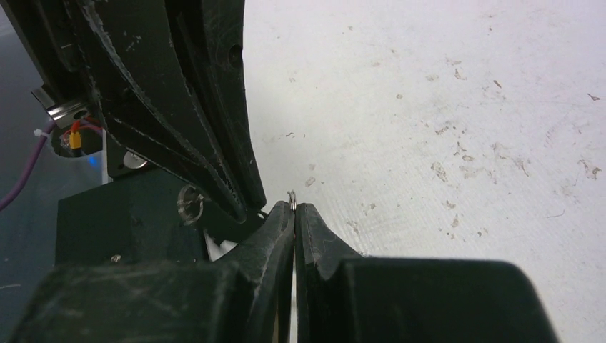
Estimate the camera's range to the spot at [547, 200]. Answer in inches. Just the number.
10.6
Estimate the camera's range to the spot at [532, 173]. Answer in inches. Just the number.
11.2
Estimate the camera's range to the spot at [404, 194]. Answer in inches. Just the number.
11.3
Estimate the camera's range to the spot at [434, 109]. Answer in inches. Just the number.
13.1
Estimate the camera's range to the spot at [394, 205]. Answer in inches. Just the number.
11.1
